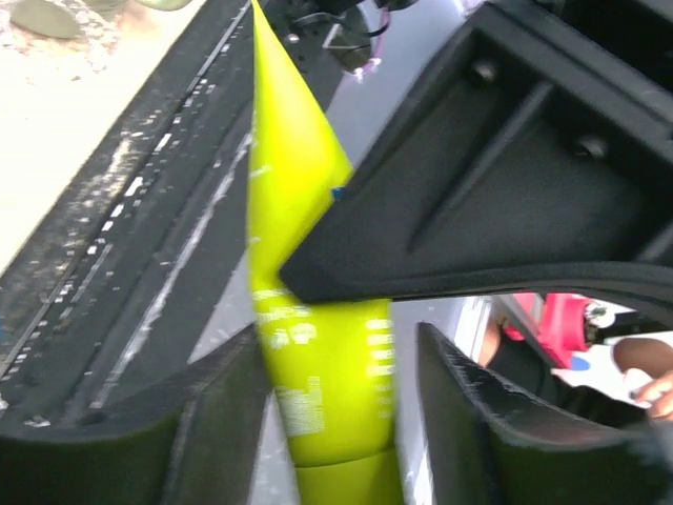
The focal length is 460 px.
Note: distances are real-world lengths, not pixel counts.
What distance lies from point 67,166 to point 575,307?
875 mm

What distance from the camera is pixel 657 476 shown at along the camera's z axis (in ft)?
0.107

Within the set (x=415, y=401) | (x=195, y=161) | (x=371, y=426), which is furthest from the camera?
(x=415, y=401)

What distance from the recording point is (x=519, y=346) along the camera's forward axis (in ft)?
3.053

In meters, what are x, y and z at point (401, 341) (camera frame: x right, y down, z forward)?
(0.087, 0.118, 0.596)

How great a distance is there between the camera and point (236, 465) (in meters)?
0.108

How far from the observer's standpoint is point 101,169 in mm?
348

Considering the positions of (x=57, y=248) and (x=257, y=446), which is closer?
(x=257, y=446)

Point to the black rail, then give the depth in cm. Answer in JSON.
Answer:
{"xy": [126, 242], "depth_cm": 35.4}

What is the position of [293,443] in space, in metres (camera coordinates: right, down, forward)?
(-0.011, 0.049, 0.117)

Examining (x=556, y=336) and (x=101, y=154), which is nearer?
(x=101, y=154)

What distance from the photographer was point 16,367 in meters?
0.305

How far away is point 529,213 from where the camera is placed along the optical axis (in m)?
0.103

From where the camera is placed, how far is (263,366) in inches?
5.21

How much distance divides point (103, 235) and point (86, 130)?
0.076 metres

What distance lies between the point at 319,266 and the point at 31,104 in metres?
0.298

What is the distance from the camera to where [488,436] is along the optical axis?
0.066 metres

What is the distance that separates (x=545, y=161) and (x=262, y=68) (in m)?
0.078
